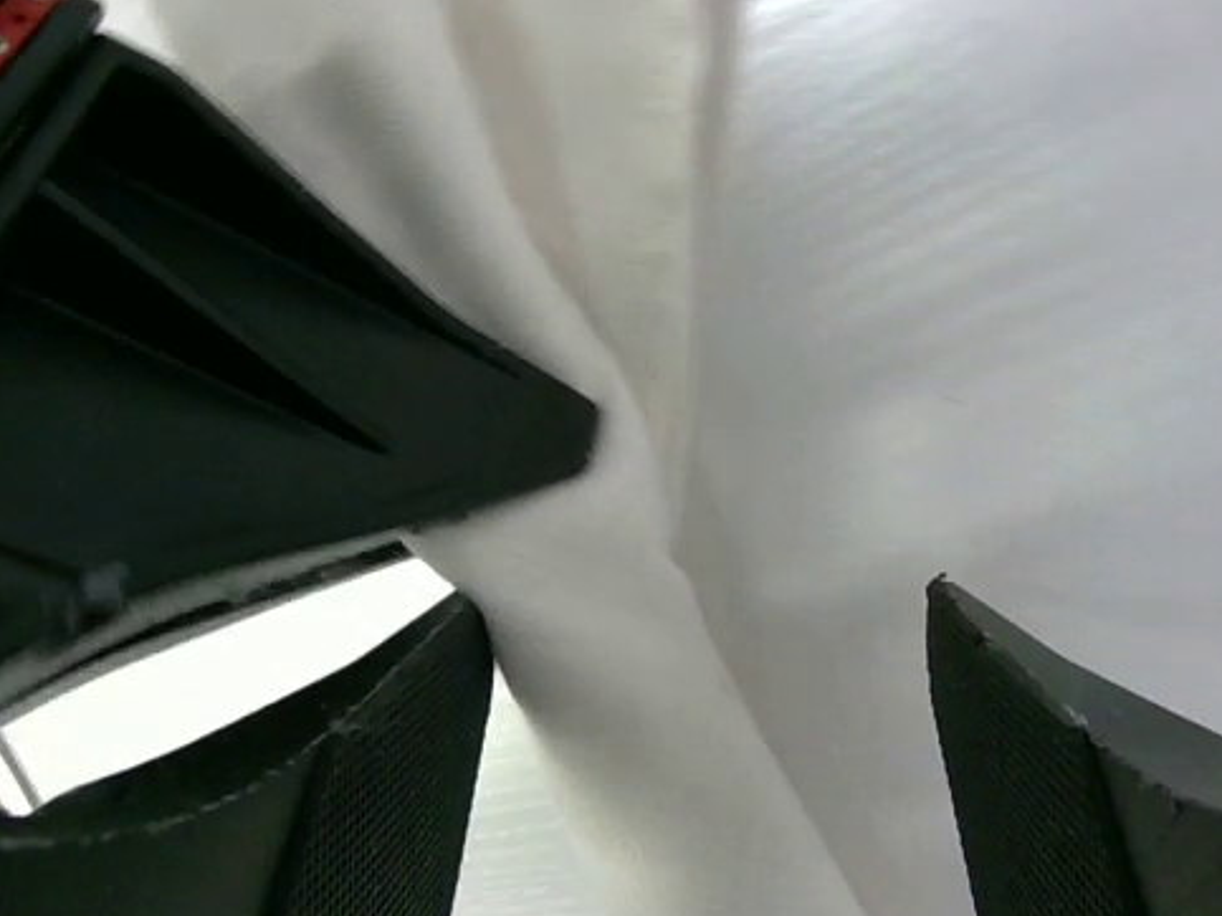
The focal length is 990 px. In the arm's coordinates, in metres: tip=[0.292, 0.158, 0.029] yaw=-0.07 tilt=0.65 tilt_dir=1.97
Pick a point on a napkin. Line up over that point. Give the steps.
Napkin: pixel (626, 613)
Going straight down, the gripper lands at: (755, 544)
Gap right in the picture ≈ -0.017 m
Gap up in the picture ≈ -0.009 m
Picture right, in the arm's axes = (cos(yaw), sin(yaw)) = (cos(-0.07), sin(-0.07)) = (0.998, -0.070)
Picture up, in the arm's axes = (-sin(yaw), cos(yaw)) = (0.070, 0.998)
Move = gap right · picture right + gap up · picture up = -0.017 · (0.998, -0.070) + (-0.009) · (0.070, 0.998) = (-0.018, -0.008) m
New position = tip + move = (0.292, 0.158) + (-0.018, -0.008) = (0.274, 0.150) m
Distance to move = √((-0.018)² + (-0.008)²) = 0.01970 m
Already lined up (within 0.02 m)? 0.01970 < 0.02, so yes
